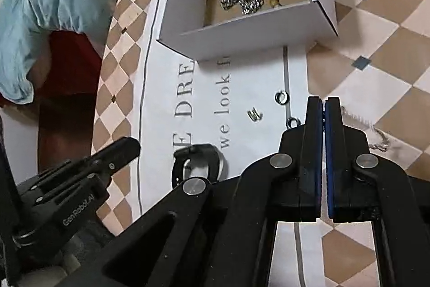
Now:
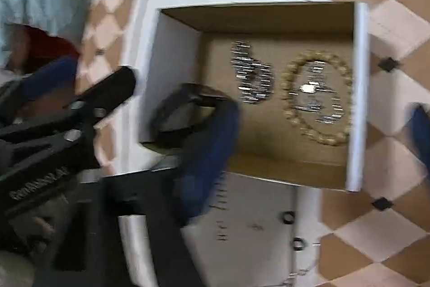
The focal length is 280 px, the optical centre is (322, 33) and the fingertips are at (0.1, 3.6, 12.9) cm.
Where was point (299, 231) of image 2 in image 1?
[293, 111]
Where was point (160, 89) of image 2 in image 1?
[179, 24]
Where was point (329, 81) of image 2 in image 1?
out of view
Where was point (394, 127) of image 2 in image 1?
[358, 0]
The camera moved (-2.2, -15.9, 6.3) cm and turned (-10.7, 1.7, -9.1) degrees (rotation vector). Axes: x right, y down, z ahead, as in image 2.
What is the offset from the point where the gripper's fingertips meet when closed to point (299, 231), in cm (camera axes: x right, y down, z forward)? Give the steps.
Match in image 1: (293, 111)
Lens distortion: too large to triangulate
Estimated depth ≈ 20.5 cm
Right of the camera ≈ -2.1 cm
Down from the camera ≈ 17.8 cm
From the fingertips = (right, down, depth) − fingertips = (-2.1, 17.8, 20.5) − (0.1, 3.6, 12.9) = (-2.2, 14.2, 7.6) cm
If I closed now, would that point be between the fingertips? no
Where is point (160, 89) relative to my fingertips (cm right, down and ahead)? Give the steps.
Match in image 1: (179, 24)
Lens distortion: too large to triangulate
Estimated depth ≈ 21.5 cm
Right of the camera ≈ -14.4 cm
Down from the camera ≈ 4.9 cm
From the fingertips = (right, down, depth) − fingertips = (-14.4, 4.9, 21.5) − (0.1, 3.6, 12.9) = (-14.5, 1.3, 8.6) cm
If I closed now, would that point be between the fingertips? no
